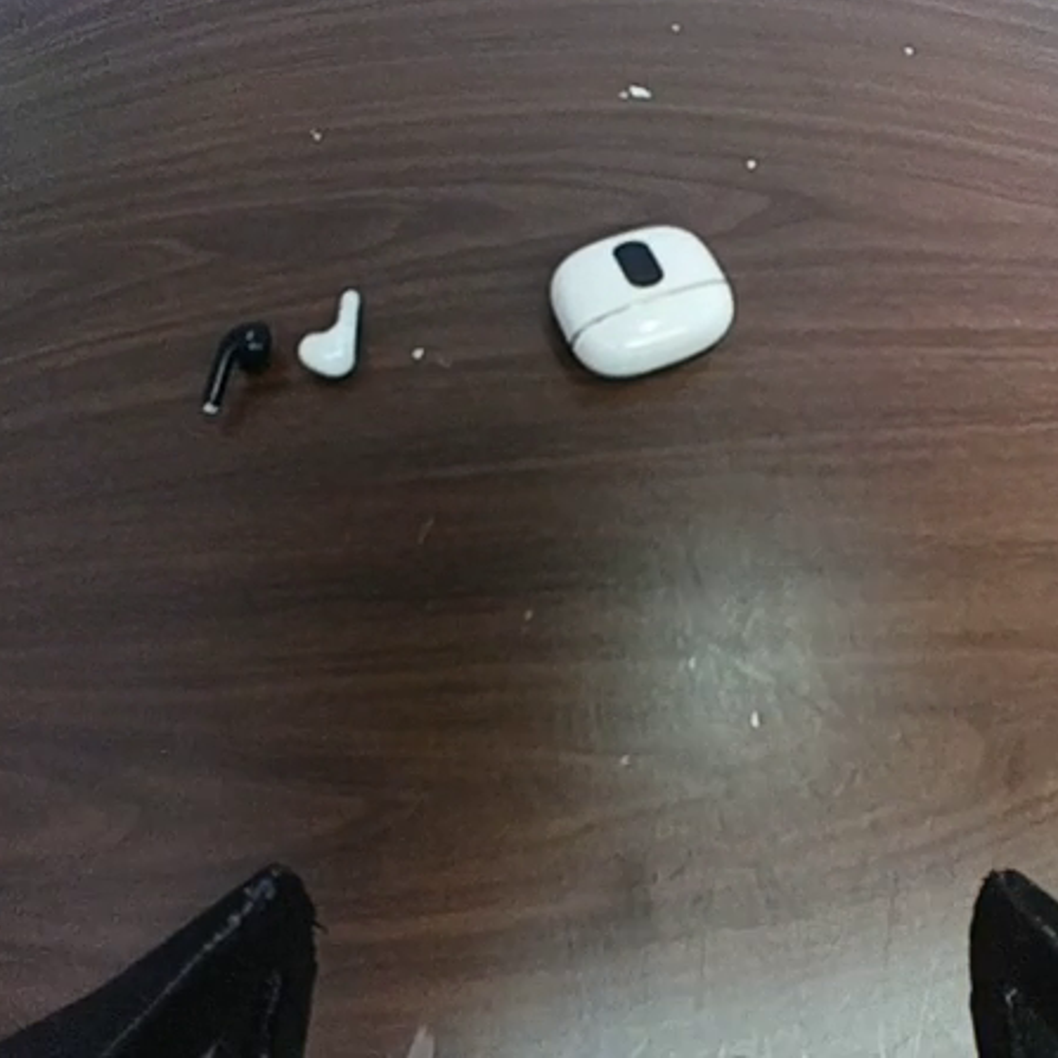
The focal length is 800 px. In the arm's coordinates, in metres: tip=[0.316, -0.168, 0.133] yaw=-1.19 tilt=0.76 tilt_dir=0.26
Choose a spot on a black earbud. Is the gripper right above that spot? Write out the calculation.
Black earbud: pixel (247, 342)
Where the gripper would land: (592, 846)
Gap right in the image ≈ -0.112 m
Gap up in the image ≈ 0.144 m
Image right, in the arm's axes = (cos(yaw), sin(yaw)) = (cos(-1.19), sin(-1.19)) = (0.372, -0.928)
Image up, in the arm's axes = (-sin(yaw), cos(yaw)) = (0.928, 0.372)
Move = gap right × image right + gap up × image up = -0.112 × (0.372, -0.928) + 0.144 × (0.928, 0.372) = (0.092, 0.158) m
Goal = tip + move = (0.316, -0.168) + (0.092, 0.158) = (0.408, -0.010) m
Length of the move = √(0.092² + 0.158²) = 0.183 m
Lined up (within 0.02 m)? 0.183 ≥ 0.02, so no
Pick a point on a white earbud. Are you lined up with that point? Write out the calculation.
White earbud: pixel (332, 349)
Where the gripper would land: (592, 846)
Gap right in the image ≈ -0.084 m
Gap up in the image ≈ 0.142 m
Image right, in the arm's axes = (cos(yaw), sin(yaw)) = (cos(-1.19), sin(-1.19)) = (0.372, -0.928)
Image up, in the arm's axes = (-sin(yaw), cos(yaw)) = (0.928, 0.372)
Move = gap right × image right + gap up × image up = -0.084 × (0.372, -0.928) + 0.142 × (0.928, 0.372) = (0.101, 0.131) m
Goal = tip + move = (0.316, -0.168) + (0.101, 0.131) = (0.417, -0.037) m
Length of the move = √(0.101² + 0.131²) = 0.165 m
Lined up (within 0.02 m)? 0.165 ≥ 0.02, so no
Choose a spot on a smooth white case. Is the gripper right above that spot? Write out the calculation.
Smooth white case: pixel (626, 330)
Where the gripper would land: (592, 846)
Gap right in the image ≈ 0.006 m
Gap up in the image ≈ 0.145 m
Image right, in the arm's axes = (cos(yaw), sin(yaw)) = (cos(-1.19), sin(-1.19)) = (0.372, -0.928)
Image up, in the arm's axes = (-sin(yaw), cos(yaw)) = (0.928, 0.372)
Move = gap right × image right + gap up × image up = 0.006 × (0.372, -0.928) + 0.145 × (0.928, 0.372) = (0.137, 0.048) m
Goal = tip + move = (0.316, -0.168) + (0.137, 0.048) = (0.453, -0.120) m
Length of the move = √(0.137² + 0.048²) = 0.145 m
Lined up (within 0.02 m)? 0.145 ≥ 0.02, so no
